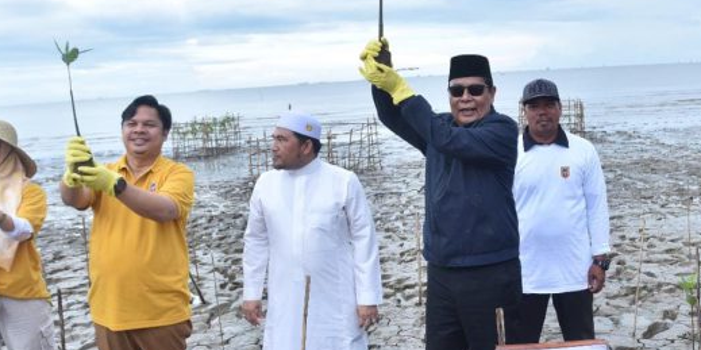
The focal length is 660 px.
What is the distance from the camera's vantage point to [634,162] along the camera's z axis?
18209mm

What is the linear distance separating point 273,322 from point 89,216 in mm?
12694

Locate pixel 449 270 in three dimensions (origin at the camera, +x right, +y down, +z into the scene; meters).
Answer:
(0.46, 0.44, 3.03)

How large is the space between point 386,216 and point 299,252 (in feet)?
31.3

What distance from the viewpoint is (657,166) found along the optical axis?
1703 cm

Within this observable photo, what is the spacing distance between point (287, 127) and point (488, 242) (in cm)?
112

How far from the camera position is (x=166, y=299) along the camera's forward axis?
3.24 meters

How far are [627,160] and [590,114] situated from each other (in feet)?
81.7

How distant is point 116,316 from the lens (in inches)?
126

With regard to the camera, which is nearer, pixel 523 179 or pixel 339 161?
pixel 523 179

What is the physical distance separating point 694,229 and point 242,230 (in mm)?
7664

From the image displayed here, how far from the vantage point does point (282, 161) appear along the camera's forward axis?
329 centimetres

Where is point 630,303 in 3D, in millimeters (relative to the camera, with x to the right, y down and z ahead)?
(2909, 1335, 6725)

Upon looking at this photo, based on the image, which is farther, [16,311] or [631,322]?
[631,322]

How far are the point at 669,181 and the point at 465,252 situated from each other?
43.7 feet

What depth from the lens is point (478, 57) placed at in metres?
3.02

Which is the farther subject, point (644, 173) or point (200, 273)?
point (644, 173)

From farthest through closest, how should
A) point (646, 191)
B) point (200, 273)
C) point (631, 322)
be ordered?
point (646, 191) > point (200, 273) > point (631, 322)

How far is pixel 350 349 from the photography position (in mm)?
3285

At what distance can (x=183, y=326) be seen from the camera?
334cm

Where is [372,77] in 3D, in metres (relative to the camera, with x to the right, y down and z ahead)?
(0.09, -0.42, 2.82)

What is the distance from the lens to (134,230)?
3240 mm

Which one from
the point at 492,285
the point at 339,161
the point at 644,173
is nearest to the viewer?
the point at 492,285
